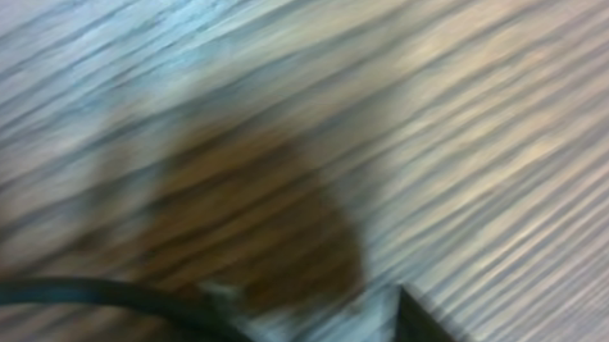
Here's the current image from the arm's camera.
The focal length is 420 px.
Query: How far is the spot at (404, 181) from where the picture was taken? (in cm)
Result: 10.8 centimetres.
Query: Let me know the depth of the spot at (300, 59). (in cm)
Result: 9.9 centimetres.
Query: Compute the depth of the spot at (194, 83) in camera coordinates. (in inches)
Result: 3.7 inches.
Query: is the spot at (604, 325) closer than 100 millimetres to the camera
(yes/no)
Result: No.
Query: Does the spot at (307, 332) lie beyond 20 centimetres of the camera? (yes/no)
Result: No.
